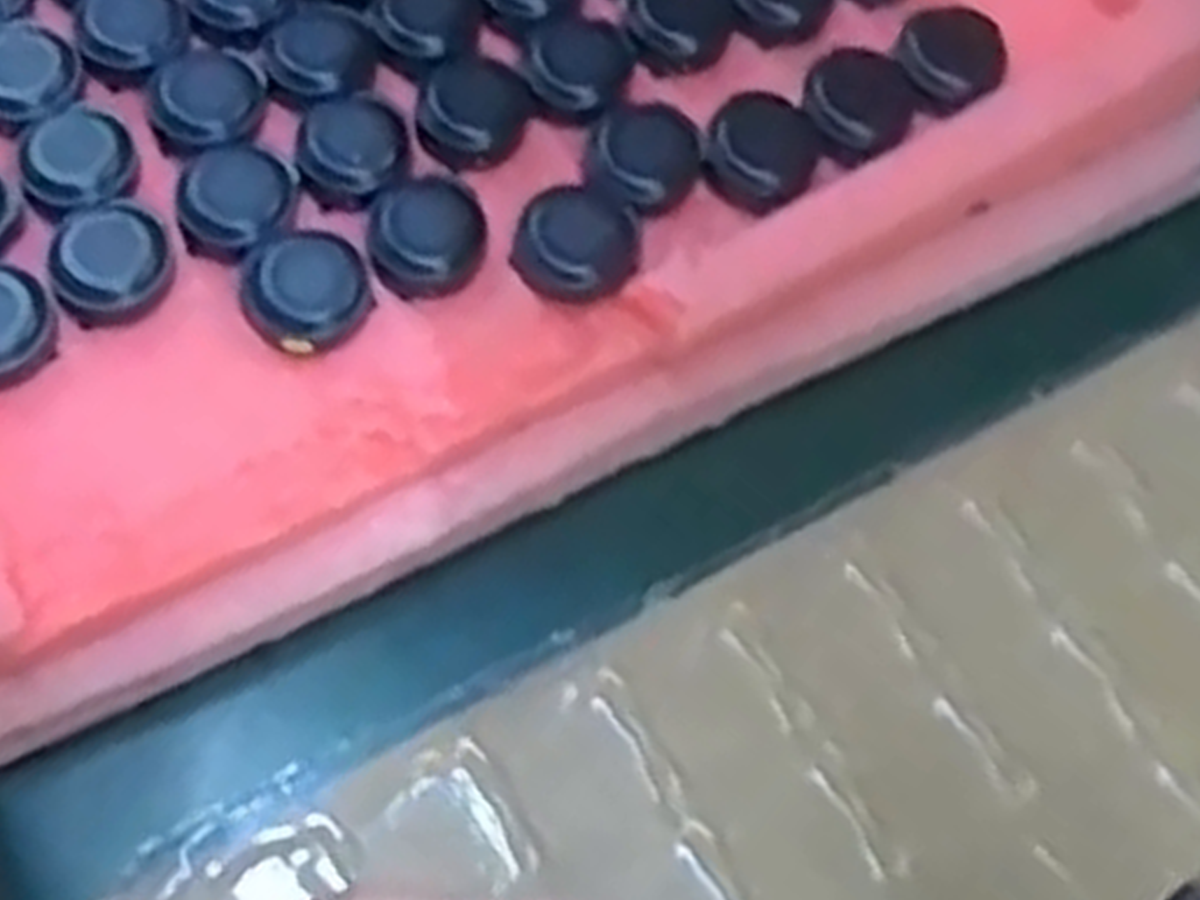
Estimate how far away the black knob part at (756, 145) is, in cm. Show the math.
Edge pixels: (757, 90), (757, 215)
Actual size ≈ 3.2 cm
Size in the image = 215 - 90 = 125 px
Focal length ≈ 1670 px
Distance from the camera = focal length * actual size / size in the image = 1670 * 3.2 / 125 = 42.8 cm
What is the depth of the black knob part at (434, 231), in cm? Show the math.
Edge pixels: (426, 176), (426, 298)
Actual size ≈ 3.0 cm
Size in the image = 298 - 176 = 122 px
Distance from the camera = focal length * actual size / size in the image = 1670 * 3.0 / 122 = 41.1 cm
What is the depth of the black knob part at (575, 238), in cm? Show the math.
Edge pixels: (511, 245), (640, 245)
Actual size ≈ 3.2 cm
Size in the image = 640 - 511 = 129 px
Distance from the camera = focal length * actual size / size in the image = 1670 * 3.2 / 129 = 41.4 cm
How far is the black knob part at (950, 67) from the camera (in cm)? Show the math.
Edge pixels: (893, 56), (1008, 56)
Actual size ≈ 3.1 cm
Size in the image = 1008 - 893 = 115 px
Distance from the camera = focal length * actual size / size in the image = 1670 * 3.1 / 115 = 45.0 cm
